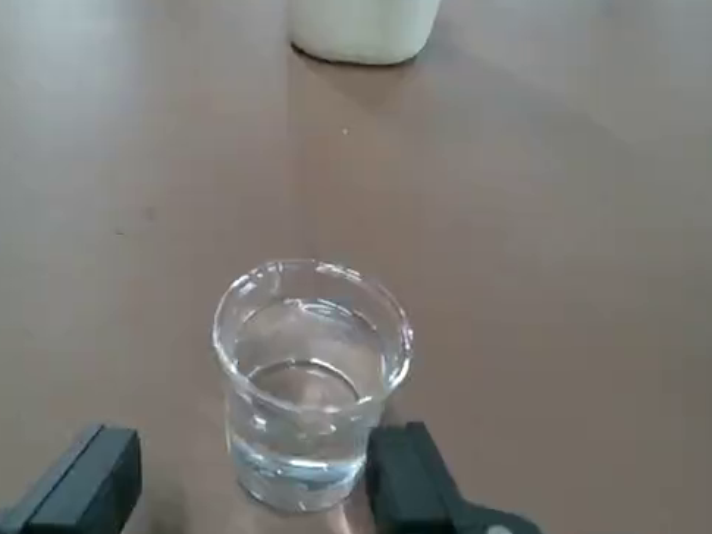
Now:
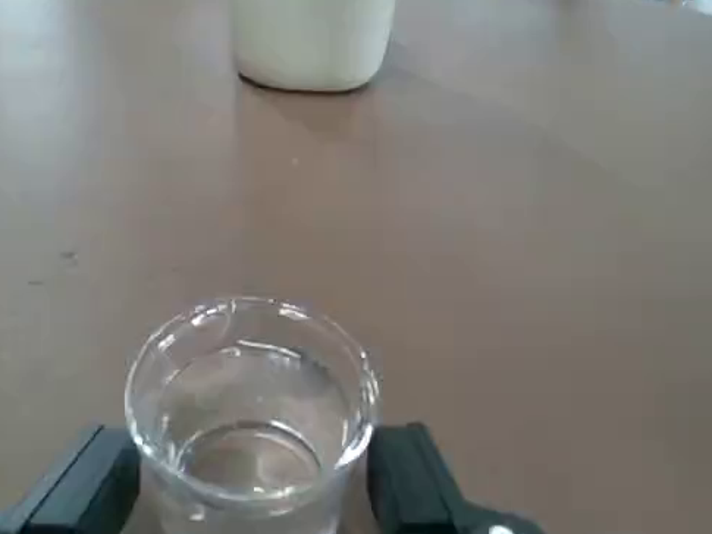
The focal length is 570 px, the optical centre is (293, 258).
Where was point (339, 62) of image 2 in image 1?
[391, 38]
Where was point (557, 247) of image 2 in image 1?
[583, 221]
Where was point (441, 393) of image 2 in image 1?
[470, 343]
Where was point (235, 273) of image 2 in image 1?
[292, 232]
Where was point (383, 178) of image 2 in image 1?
[426, 150]
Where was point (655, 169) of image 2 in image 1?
[685, 151]
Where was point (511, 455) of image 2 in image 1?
[528, 397]
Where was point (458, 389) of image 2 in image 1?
[486, 341]
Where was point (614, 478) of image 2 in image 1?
[616, 421]
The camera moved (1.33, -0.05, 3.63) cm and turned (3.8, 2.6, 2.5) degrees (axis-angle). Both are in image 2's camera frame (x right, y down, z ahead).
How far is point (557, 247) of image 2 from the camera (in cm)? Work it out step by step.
Same point in image 1: (583, 221)
Lens distortion: small
With the camera's turn undone = (583, 221) rotated by (-3.8, -2.6, -2.5) degrees = (549, 247)
Parallax in x = 549 - 557 = -8 px, too small to triangulate
Depth by eye: about 30.4 cm
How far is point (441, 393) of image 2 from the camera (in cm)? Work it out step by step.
Same point in image 1: (470, 343)
Lens distortion: small
With the camera's turn undone = (470, 343) rotated by (-3.8, -2.6, -2.5) degrees = (448, 373)
Parallax in y = 373 - 393 = -20 px
Pixels from centre = 373 - 258 = 115 px
Depth = (focal length * move down - pixels from centre * move ahead) / parallax = (570 * (-0.05) - 115 * 3.63) / (-20) = (-28.5 - 417.45) / (-20) = -445.95 / (-20) = 22.3 cm
